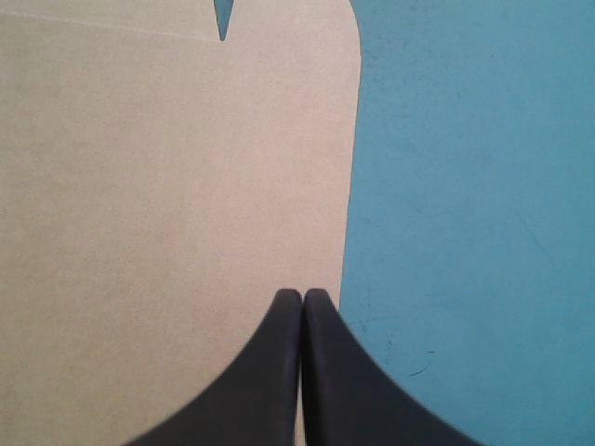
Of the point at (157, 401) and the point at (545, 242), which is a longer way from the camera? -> The point at (545, 242).
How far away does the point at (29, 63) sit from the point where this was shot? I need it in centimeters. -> Around 31.7 cm.
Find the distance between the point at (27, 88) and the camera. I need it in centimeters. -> Around 31.2 cm.
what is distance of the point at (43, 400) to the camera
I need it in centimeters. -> Around 26.0 cm.
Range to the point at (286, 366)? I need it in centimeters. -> Around 8.2 cm.
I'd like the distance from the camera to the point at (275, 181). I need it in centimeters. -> Around 30.7 cm.
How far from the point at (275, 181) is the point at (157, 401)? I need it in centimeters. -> Around 15.0 cm.
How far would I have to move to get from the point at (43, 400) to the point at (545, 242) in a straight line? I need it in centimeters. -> Around 32.2 cm.
